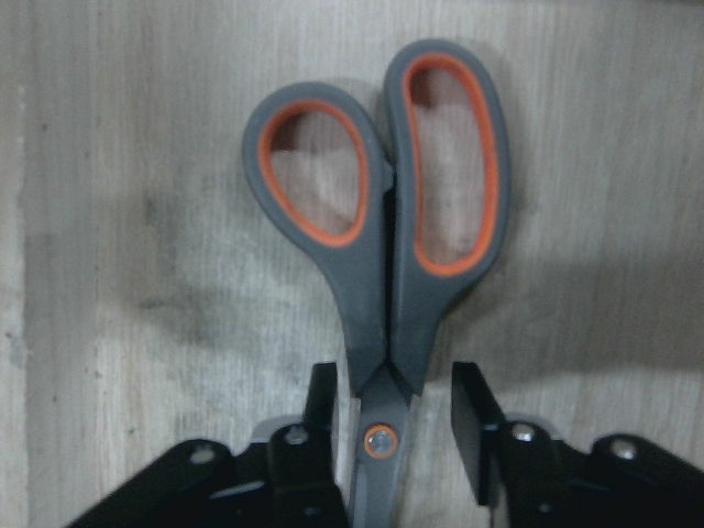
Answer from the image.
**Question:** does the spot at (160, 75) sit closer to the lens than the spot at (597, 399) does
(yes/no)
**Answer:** yes

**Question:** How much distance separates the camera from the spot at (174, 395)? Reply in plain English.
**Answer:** It's about 16.3 centimetres away.

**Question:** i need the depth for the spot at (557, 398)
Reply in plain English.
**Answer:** It's roughly 17.1 centimetres from the lens.

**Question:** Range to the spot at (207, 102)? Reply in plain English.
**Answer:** Maybe 14.8 centimetres.

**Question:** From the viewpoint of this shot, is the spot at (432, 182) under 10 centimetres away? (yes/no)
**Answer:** no

